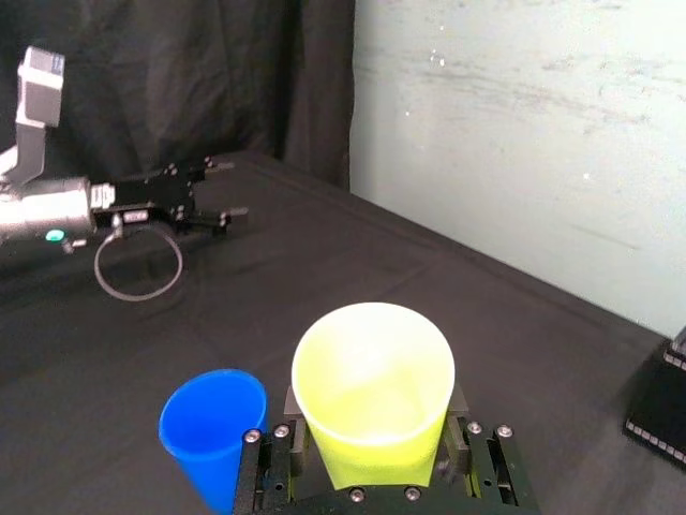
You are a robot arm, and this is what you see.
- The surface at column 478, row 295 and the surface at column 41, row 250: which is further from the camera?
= surface at column 41, row 250
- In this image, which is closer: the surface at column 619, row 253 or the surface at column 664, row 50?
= surface at column 664, row 50
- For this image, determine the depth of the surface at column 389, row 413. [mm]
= 192
